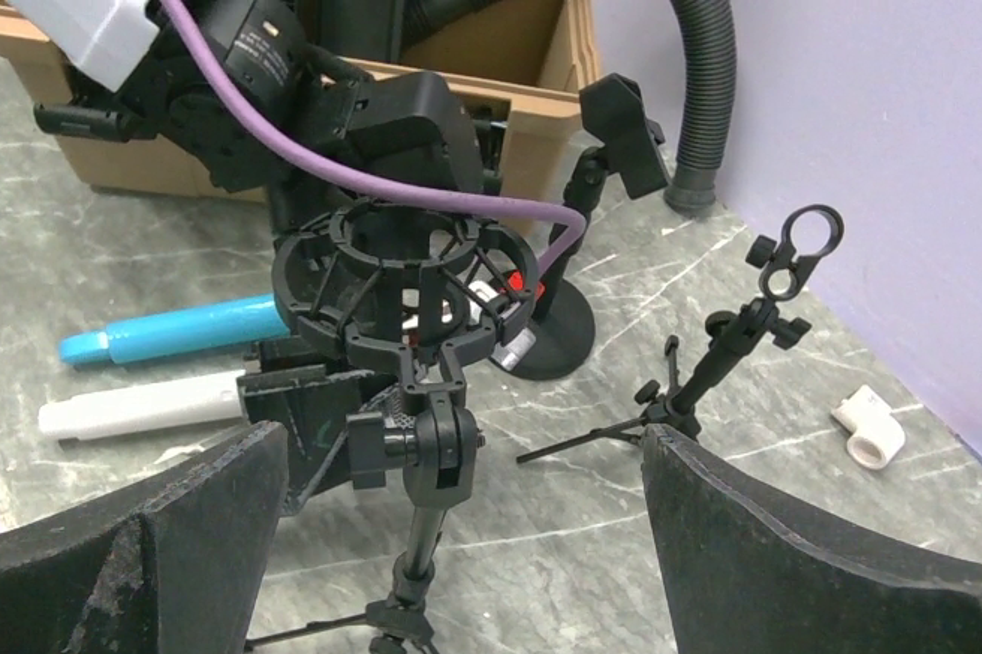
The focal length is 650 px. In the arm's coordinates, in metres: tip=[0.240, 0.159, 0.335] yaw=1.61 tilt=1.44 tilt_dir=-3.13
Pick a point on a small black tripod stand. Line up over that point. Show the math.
Small black tripod stand: pixel (421, 449)
Going straight down, the gripper lands at: (412, 598)
Gap right in the image ≈ -0.007 m
Gap up in the image ≈ 0.010 m
Image right, in the arm's axes = (cos(yaw), sin(yaw)) = (cos(1.61), sin(1.61)) = (-0.039, 0.999)
Image up, in the arm's axes = (-sin(yaw), cos(yaw)) = (-0.999, -0.039)
Move = gap right × image right + gap up × image up = -0.007 × (-0.039, 0.999) + 0.010 × (-0.999, -0.039) = (-0.010, -0.007) m
New position = tip + move = (0.240, 0.159) + (-0.010, -0.007) = (0.230, 0.152) m
Distance to move = √((-0.010)² + (-0.007)²) = 0.012 m
Lined up to begin with (within 0.02 m)? 0.012 < 0.02, so yes
